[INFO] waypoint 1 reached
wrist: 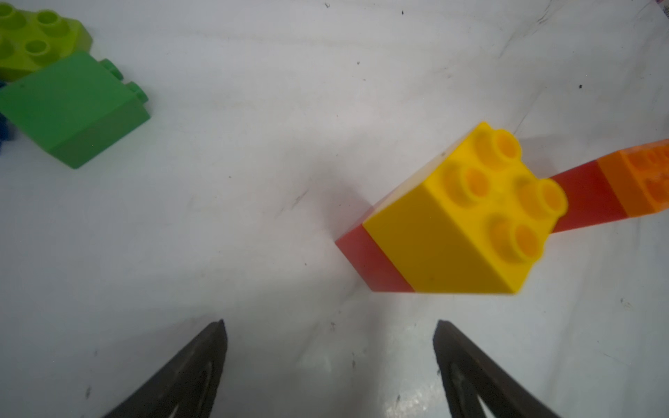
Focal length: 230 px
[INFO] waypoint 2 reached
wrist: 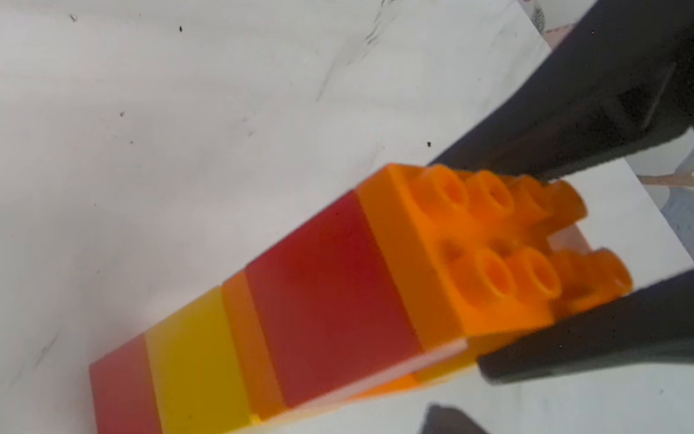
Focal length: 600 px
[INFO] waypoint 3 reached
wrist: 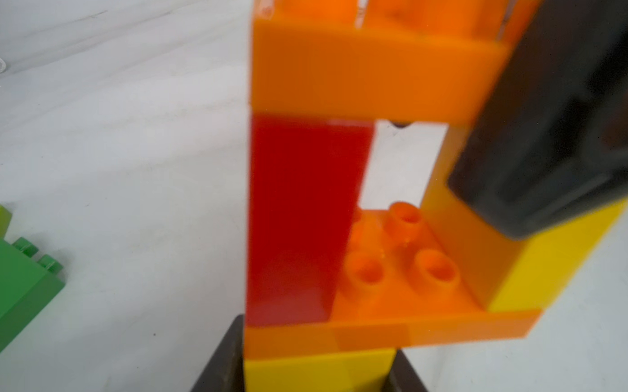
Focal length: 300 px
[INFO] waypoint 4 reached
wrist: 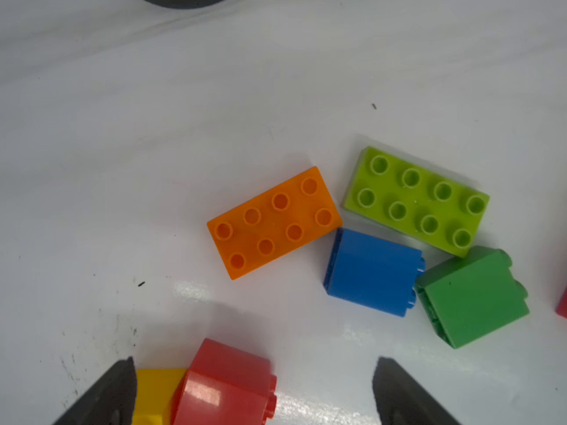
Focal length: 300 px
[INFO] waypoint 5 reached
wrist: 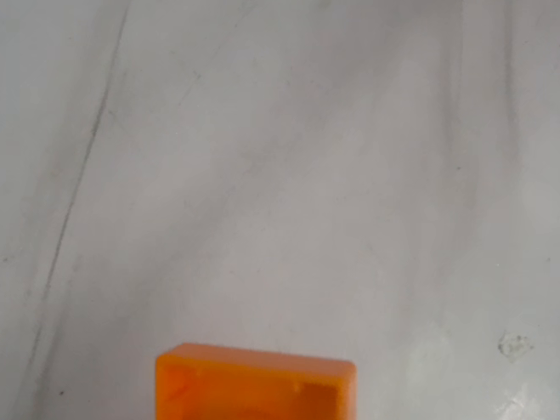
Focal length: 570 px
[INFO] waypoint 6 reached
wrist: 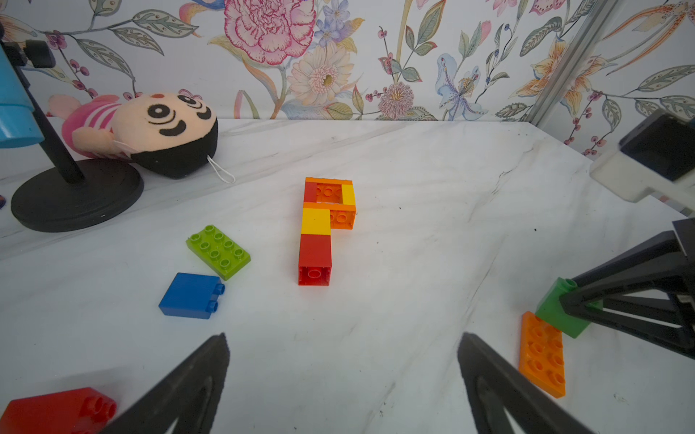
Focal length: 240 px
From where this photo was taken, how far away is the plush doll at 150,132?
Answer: 27.4 centimetres
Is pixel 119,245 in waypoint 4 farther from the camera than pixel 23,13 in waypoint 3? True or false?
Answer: False
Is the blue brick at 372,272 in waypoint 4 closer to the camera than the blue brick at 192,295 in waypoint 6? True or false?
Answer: True
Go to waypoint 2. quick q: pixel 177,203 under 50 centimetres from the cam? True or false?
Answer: True
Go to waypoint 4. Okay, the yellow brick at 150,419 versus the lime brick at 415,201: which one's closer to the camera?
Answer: The yellow brick
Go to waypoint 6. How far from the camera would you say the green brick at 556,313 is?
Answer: 20.4 centimetres
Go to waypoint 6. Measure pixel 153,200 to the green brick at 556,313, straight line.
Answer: 43.7 centimetres
